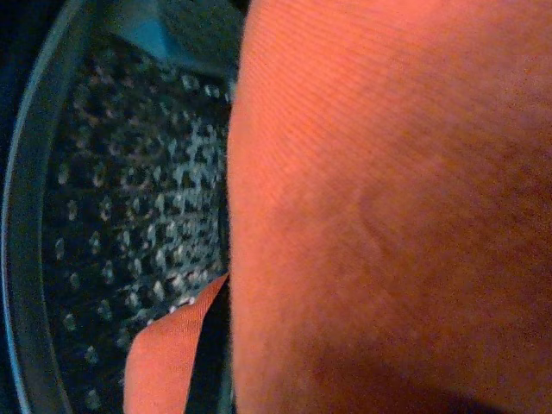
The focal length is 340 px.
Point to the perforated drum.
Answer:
(129, 216)

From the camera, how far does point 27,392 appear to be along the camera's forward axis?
0.18 metres

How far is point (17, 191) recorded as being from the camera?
0.581ft

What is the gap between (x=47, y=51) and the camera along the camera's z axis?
158mm

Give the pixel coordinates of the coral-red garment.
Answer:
[388,216]

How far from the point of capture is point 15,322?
0.596 feet
